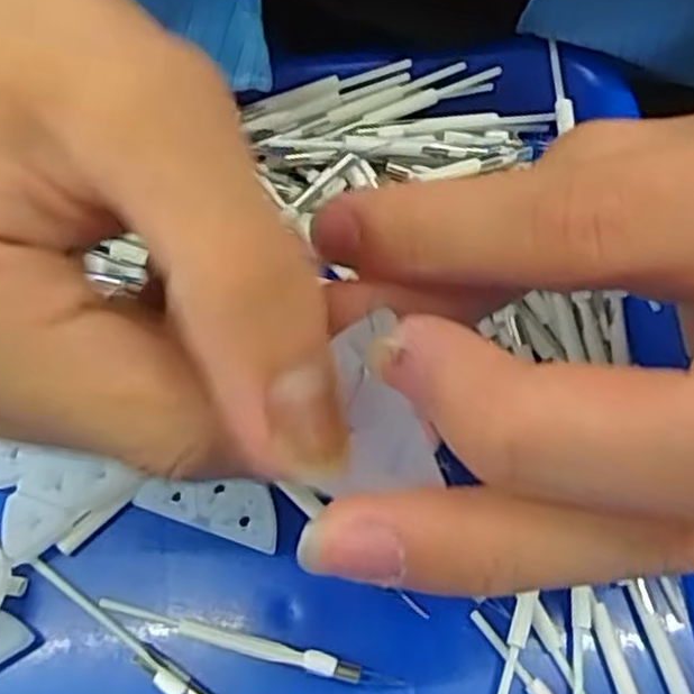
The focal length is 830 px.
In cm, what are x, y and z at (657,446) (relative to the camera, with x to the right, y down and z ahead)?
(3.6, 1.2, 9.5)

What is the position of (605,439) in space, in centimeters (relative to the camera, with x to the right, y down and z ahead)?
(3.1, 1.1, 9.7)

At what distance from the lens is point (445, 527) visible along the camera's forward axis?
0.374 feet

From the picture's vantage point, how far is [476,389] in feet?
0.350

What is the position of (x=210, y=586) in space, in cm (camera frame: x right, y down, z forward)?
(-3.6, 6.5, 22.5)

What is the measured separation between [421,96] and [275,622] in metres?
0.164

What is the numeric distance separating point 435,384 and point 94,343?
5.2cm

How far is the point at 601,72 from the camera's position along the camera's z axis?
0.846ft

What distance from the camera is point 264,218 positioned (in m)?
0.118

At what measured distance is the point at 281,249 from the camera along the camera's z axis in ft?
0.384

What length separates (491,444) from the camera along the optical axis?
0.338ft

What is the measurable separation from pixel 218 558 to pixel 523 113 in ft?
0.547

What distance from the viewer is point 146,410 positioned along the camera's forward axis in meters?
0.127

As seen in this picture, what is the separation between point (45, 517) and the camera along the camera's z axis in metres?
0.223

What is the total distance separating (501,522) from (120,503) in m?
0.144

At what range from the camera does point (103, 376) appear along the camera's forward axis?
0.126 meters
